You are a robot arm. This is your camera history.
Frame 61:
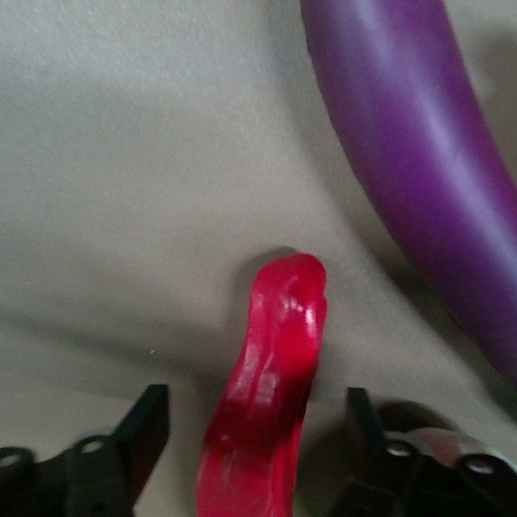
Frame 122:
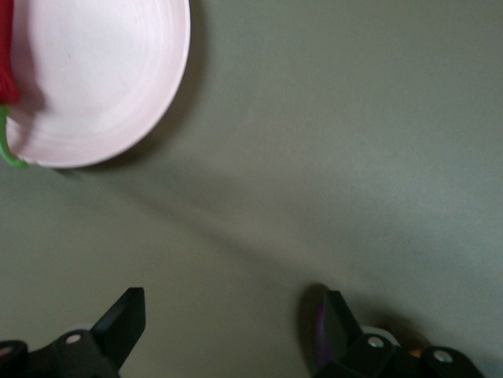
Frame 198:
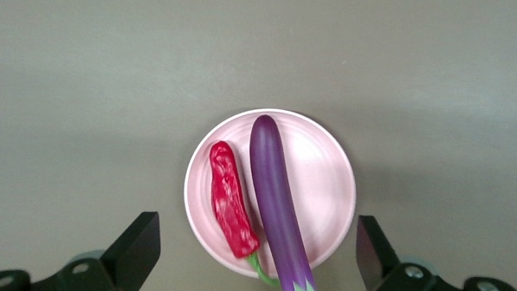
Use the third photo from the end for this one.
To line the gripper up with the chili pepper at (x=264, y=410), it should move 4 millimetres to the right and 16 millimetres up.
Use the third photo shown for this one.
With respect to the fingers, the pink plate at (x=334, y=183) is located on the right.
